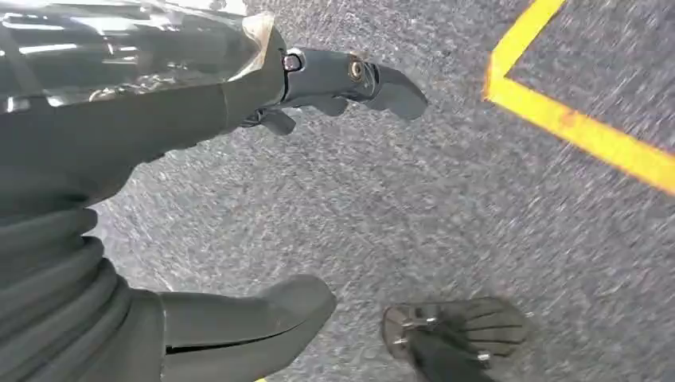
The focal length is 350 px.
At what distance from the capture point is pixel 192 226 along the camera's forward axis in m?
0.809

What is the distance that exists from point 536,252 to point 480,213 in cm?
9.7

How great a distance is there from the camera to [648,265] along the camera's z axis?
46.4cm

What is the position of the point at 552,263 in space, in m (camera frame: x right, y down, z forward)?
(0.321, 0.105, 0.509)

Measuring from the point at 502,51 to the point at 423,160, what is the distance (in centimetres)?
22.0

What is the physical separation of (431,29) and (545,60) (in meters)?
0.199

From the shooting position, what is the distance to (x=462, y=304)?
549mm

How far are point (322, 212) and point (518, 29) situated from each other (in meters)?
0.459

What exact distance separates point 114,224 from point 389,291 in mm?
766

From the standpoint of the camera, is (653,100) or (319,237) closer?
(653,100)

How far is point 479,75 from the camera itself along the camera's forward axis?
58.0cm

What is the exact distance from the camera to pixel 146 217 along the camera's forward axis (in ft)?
2.873

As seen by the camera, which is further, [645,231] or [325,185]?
[325,185]

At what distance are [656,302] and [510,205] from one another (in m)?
0.215

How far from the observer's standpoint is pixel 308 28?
0.732 m

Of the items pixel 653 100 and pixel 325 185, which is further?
pixel 325 185

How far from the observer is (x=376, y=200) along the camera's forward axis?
63.1cm

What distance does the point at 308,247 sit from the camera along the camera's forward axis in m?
0.678

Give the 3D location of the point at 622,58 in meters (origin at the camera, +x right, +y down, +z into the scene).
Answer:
(0.417, -0.197, 0.500)

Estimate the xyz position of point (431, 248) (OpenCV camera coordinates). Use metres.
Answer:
(0.160, 0.093, 0.583)

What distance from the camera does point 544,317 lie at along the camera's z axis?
0.507 meters
